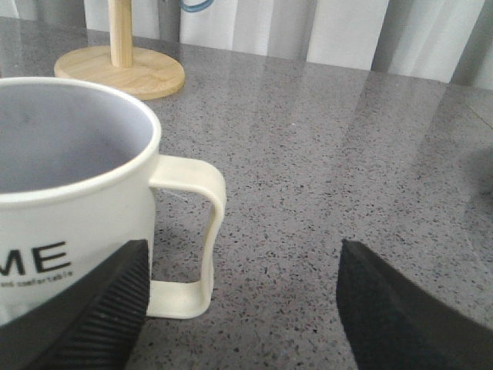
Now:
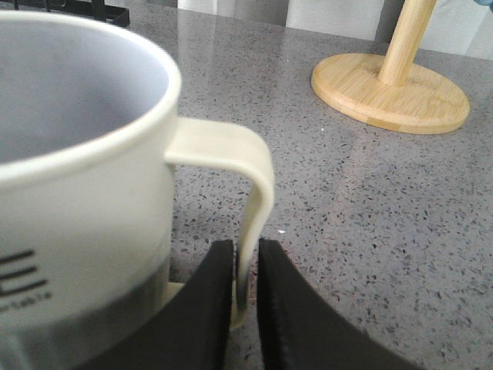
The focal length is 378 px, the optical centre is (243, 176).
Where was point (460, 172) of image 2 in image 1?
hidden
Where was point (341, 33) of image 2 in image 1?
hidden
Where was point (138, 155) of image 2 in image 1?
moved
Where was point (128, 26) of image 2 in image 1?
out of view
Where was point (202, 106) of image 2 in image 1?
out of view
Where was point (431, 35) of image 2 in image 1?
[201, 35]
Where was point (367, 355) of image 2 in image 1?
on the gripper
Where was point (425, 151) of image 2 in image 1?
hidden
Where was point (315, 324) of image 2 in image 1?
on the gripper
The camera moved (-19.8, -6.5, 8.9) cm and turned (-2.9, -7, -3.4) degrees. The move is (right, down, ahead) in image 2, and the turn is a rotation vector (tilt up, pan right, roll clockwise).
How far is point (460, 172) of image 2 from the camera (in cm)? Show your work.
In image 1: hidden, so can't triangulate
Depth by eye ~ 25.2 cm
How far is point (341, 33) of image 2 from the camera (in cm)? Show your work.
In image 1: hidden, so can't triangulate
Depth by eye ~ 45.0 cm
